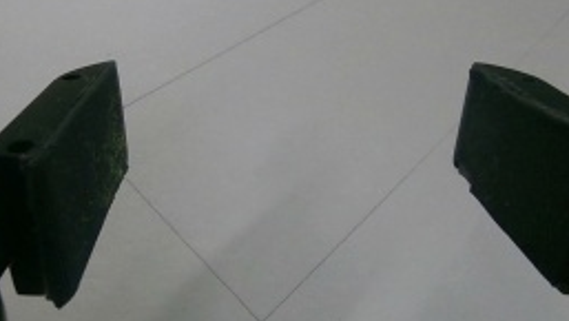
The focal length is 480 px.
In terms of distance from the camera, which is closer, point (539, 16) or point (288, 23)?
point (288, 23)

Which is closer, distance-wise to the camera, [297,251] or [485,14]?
[297,251]

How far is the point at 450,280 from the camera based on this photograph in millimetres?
162

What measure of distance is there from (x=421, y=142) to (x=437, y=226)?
0.124ft

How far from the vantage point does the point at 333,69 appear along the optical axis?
0.212 meters

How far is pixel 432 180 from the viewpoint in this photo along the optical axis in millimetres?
185

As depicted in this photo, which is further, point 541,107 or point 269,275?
point 269,275

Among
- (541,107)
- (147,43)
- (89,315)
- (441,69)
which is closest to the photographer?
(541,107)

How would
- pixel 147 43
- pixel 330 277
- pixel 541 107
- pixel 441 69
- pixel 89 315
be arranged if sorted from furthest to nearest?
pixel 441 69 → pixel 147 43 → pixel 330 277 → pixel 89 315 → pixel 541 107

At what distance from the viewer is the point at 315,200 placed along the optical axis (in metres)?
0.170

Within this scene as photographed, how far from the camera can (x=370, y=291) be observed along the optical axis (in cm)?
15.4

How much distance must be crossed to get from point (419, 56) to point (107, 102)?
6.63 inches

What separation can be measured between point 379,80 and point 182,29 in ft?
0.297

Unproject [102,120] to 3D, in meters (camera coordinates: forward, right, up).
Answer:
(0.096, -0.037, 0.008)

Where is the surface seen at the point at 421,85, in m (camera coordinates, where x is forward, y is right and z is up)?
(0.216, 0.061, 0.034)

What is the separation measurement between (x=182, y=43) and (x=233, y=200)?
8.1 centimetres

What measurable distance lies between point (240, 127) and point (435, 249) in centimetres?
8.2

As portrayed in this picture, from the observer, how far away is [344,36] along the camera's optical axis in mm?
227

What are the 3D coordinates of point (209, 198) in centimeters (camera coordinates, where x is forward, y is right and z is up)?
(16.3, -2.6, -1.3)

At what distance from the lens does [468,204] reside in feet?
0.594

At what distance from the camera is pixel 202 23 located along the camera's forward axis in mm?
215

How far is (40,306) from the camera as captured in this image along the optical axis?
0.133m
